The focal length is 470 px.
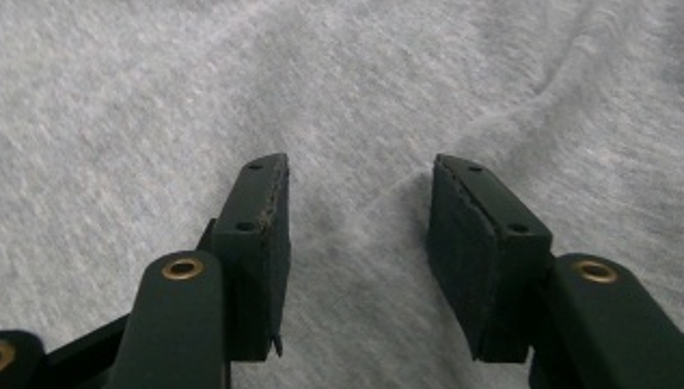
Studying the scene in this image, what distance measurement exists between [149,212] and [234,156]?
0.102 ft

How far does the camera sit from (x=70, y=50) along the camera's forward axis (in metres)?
0.175

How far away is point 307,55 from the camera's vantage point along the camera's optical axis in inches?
6.66

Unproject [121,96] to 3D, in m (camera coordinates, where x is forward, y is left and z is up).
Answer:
(0.163, 0.079, 0.035)

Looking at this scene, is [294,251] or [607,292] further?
[294,251]

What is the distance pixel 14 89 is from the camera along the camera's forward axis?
168 mm

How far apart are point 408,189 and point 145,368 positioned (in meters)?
0.092

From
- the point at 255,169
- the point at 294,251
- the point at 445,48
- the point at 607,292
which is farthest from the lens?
the point at 445,48

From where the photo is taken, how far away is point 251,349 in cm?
7.9

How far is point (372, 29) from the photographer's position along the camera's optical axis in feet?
0.567

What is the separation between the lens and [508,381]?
0.109 m

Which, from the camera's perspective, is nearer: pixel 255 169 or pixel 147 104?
pixel 255 169

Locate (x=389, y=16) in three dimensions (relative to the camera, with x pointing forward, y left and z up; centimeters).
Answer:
(17.6, -1.8, 6.7)

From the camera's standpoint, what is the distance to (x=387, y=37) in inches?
6.72

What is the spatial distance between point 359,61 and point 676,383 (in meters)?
0.136

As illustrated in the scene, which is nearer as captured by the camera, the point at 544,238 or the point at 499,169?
the point at 544,238

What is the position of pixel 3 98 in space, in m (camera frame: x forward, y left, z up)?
(0.166, 0.126, 0.036)

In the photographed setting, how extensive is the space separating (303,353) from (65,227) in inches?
3.26

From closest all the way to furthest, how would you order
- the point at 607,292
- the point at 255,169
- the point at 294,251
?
the point at 607,292, the point at 255,169, the point at 294,251

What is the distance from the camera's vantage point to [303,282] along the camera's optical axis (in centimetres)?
12.2

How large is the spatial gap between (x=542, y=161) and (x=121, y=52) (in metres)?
0.155

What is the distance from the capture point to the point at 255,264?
7.5 cm

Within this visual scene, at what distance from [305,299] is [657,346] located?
0.083 meters
